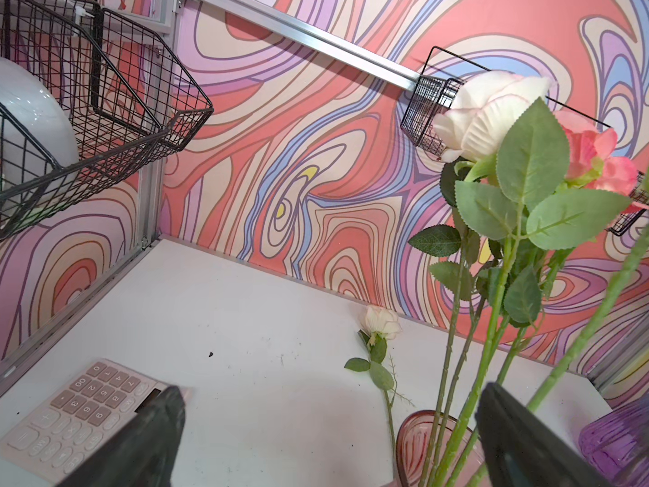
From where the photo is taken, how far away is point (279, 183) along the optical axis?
656 millimetres

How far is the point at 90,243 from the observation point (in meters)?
0.536

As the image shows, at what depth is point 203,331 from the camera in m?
0.521

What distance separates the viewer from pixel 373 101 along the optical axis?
580 millimetres

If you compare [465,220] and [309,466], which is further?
[309,466]

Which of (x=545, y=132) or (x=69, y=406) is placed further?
(x=69, y=406)

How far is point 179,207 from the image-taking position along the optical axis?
0.688 meters

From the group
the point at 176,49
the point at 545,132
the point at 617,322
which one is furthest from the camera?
the point at 617,322

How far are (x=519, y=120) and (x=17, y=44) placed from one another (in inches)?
17.24

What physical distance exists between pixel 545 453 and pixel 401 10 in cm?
62.1

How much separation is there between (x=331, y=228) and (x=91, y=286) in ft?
1.567

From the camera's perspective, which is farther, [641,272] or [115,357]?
[641,272]

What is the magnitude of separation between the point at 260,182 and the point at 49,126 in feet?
1.501

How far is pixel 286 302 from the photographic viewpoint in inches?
25.51

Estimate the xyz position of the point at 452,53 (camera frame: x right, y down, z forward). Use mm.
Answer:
(234, -323, 538)

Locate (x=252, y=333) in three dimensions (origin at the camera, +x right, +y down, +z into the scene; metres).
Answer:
(-0.128, 0.149, 0.551)

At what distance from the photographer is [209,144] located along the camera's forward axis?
2.051 ft

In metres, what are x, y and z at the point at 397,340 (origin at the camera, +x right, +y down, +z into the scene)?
(0.158, 0.195, 0.666)

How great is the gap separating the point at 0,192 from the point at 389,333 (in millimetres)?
577

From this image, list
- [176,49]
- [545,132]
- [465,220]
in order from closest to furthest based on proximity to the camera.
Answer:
[545,132] < [465,220] < [176,49]

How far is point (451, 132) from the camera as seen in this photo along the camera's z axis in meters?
0.232

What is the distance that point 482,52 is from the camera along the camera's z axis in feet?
1.763

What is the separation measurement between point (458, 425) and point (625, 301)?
78.7 cm
